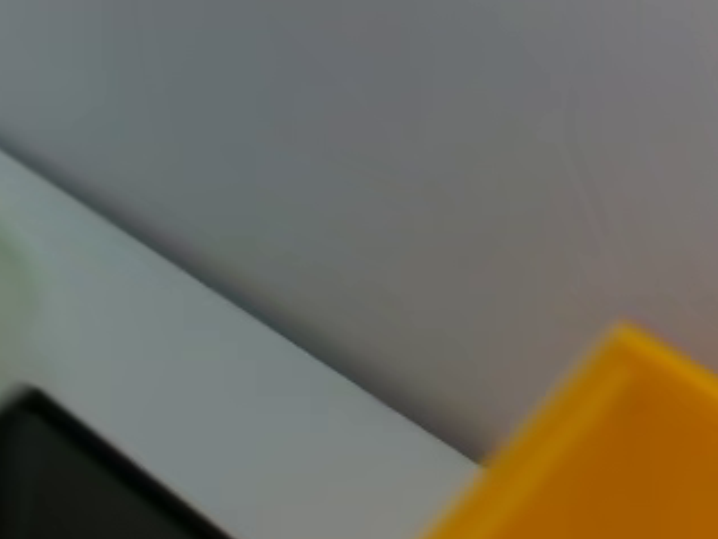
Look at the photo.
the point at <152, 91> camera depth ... 0.486 meters
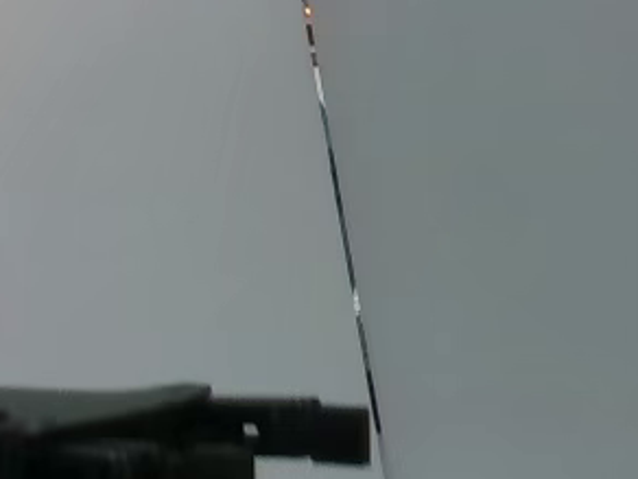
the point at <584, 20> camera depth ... 0.718 meters
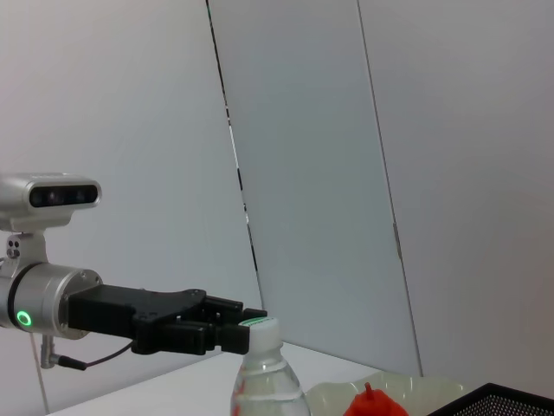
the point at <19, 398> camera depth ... 0.812 meters
